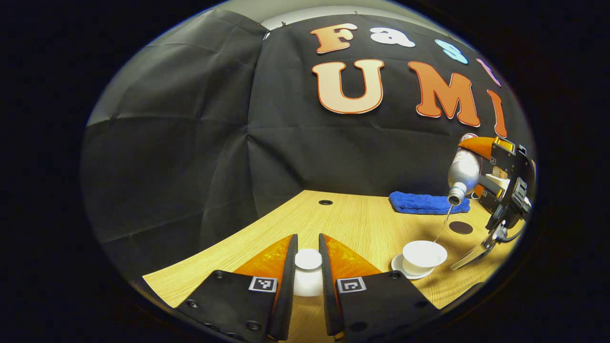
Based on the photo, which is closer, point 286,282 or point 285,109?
point 286,282

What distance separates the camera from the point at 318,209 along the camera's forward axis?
52.7cm

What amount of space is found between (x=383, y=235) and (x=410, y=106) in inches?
21.90

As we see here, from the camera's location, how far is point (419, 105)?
0.431 meters

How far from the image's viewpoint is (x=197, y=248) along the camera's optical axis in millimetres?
387

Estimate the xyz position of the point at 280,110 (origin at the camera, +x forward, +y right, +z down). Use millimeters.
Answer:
(654, -116, -345)

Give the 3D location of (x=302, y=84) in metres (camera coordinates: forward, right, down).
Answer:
(0.607, -0.016, -0.494)

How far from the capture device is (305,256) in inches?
4.02

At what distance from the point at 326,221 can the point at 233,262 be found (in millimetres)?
295

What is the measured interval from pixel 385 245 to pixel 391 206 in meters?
0.297

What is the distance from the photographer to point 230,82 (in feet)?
1.617

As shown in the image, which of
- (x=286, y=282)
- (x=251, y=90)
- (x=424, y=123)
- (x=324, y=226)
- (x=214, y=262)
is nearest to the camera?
(x=286, y=282)

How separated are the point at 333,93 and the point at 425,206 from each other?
647 mm

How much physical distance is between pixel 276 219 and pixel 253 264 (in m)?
0.344

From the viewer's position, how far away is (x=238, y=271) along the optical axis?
7.2cm

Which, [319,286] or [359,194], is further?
[359,194]

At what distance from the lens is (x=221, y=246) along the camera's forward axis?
0.238 metres

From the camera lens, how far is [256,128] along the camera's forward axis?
26.76 inches

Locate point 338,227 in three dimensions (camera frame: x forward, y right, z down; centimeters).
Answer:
(38.6, 9.0, 16.3)

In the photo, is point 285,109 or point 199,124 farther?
point 285,109

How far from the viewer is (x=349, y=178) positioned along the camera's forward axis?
2.211 feet

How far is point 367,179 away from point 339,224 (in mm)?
323

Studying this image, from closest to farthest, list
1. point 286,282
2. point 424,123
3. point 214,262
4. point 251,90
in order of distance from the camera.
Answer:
point 286,282 → point 214,262 → point 424,123 → point 251,90
